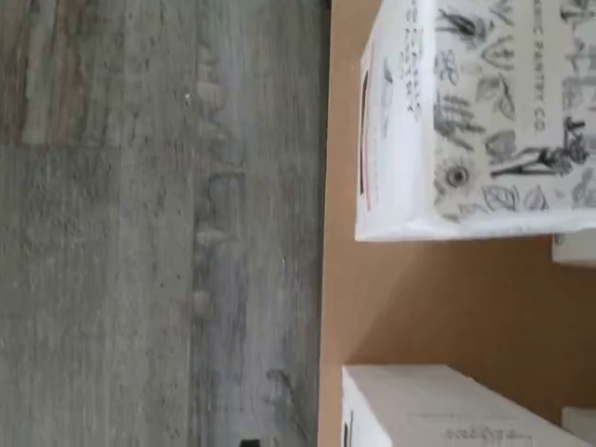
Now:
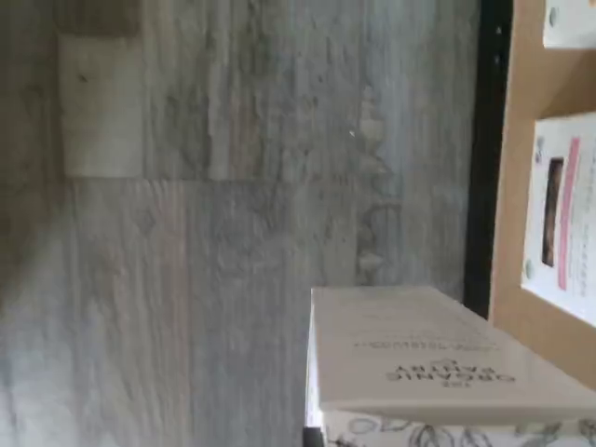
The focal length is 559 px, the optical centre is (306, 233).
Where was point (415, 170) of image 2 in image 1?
[259, 136]
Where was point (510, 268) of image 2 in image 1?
[343, 214]
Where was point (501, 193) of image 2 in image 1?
[328, 130]
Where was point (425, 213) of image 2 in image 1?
[271, 183]
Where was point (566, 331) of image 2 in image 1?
[414, 289]
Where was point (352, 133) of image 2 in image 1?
[188, 96]
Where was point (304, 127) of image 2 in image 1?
[133, 88]
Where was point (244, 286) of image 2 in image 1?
[58, 264]
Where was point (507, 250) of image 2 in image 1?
[337, 193]
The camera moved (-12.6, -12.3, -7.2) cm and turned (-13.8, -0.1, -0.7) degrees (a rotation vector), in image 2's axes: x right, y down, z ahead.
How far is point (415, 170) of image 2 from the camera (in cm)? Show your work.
In image 1: (259, 136)
Lens distortion: small
Corrected for the turn = (259, 136) rotated by (13.8, 0.1, 0.7) degrees = (259, -12)
Disparity in y = -12 - 170 = -182 px
Pixels from centre = -12 - 233 = -245 px
Depth = (focal length * move down - pixels from centre * move ahead) / disparity = (559 * (-12.3) - (-245) * (-7.2)) / (-182) = (-6875.7 - 1764) / (-182) = -8639.7 / (-182) = 47.5 cm
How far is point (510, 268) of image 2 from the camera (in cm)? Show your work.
In image 1: (343, 214)
Lens distortion: small
Corrected for the turn = (343, 214) rotated by (13.8, 0.1, 0.7) degrees = (347, 76)
Disparity in y = 76 - 268 = -192 px
Pixels from centre = 76 - 233 = -157 px
Depth = (focal length * move down - pixels from centre * move ahead) / disparity = (559 * (-12.3) - (-157) * (-7.2)) / (-192) = (-6875.7 - 1130.4) / (-192) = -8006.1 / (-192) = 41.7 cm
